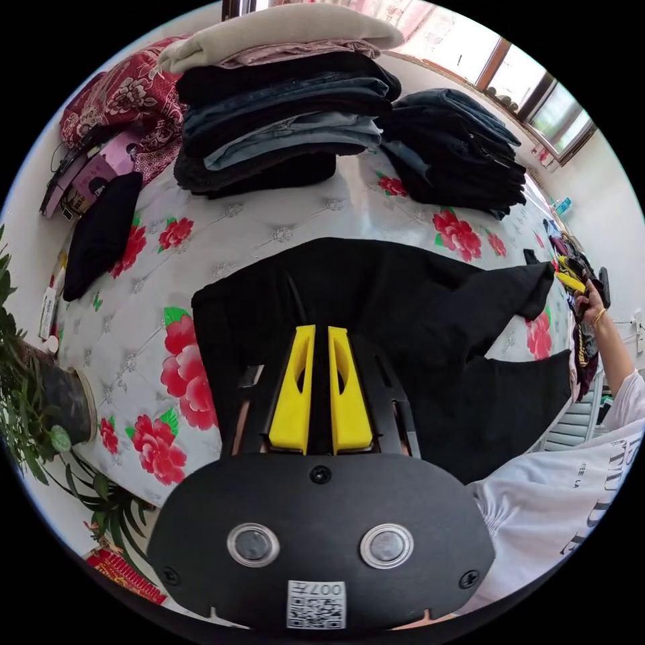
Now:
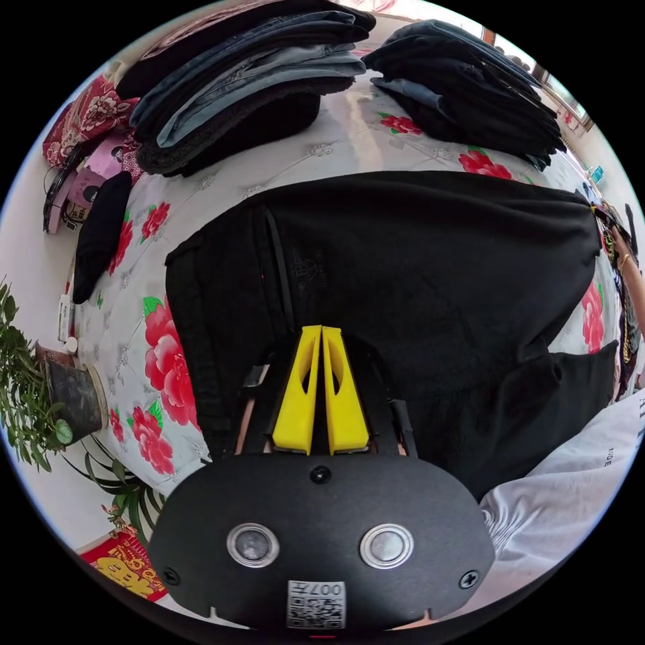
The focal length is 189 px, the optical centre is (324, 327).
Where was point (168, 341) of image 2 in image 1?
[194, 350]
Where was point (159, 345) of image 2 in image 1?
[183, 353]
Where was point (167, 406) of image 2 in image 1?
[187, 412]
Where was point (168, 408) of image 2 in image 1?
[187, 414]
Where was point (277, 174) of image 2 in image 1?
[300, 220]
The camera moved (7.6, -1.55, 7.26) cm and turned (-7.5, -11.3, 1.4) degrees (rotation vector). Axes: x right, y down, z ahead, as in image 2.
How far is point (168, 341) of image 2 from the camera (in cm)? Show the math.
In image 1: (194, 350)
Lens distortion: too large to triangulate
Depth by eye ~ 21.2 cm
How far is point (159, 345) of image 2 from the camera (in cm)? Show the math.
In image 1: (183, 353)
Lens distortion: too large to triangulate
Depth by eye ~ 21.4 cm
